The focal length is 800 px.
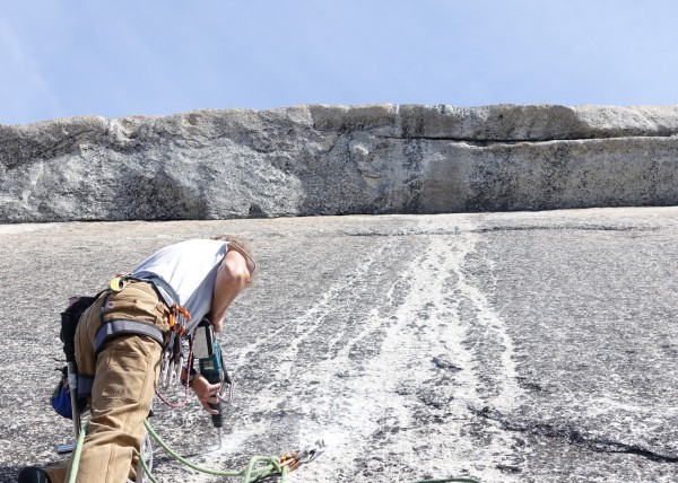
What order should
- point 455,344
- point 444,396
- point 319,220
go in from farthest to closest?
point 319,220 > point 455,344 > point 444,396

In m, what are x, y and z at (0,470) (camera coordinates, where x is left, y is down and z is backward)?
(1.40, 0.95, -3.31)

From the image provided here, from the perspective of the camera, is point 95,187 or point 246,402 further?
point 95,187

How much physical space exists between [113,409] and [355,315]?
3000 millimetres

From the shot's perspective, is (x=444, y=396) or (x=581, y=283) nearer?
(x=444, y=396)

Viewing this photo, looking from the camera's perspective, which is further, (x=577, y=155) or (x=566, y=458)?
(x=577, y=155)

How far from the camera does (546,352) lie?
14.3 feet

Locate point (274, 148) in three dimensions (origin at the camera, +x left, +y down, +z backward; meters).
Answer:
(0.95, -1.36, -11.64)

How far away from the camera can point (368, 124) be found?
11898 millimetres

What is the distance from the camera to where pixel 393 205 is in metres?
11.5

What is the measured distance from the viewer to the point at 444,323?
204 inches

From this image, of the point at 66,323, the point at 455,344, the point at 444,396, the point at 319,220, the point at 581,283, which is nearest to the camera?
the point at 66,323

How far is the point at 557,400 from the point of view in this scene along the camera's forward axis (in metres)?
3.68

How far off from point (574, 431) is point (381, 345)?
161 centimetres

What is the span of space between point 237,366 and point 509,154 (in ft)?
26.5

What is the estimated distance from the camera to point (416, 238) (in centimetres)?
827

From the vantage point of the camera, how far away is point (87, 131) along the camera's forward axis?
38.2 feet

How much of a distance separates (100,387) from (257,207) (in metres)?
8.57

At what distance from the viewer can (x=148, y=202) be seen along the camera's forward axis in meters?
11.2

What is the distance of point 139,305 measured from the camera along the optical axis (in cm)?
277

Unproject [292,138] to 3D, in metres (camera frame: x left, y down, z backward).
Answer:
(0.69, -1.51, -11.71)

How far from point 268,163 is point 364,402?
26.1 feet

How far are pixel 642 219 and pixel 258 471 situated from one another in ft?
22.5
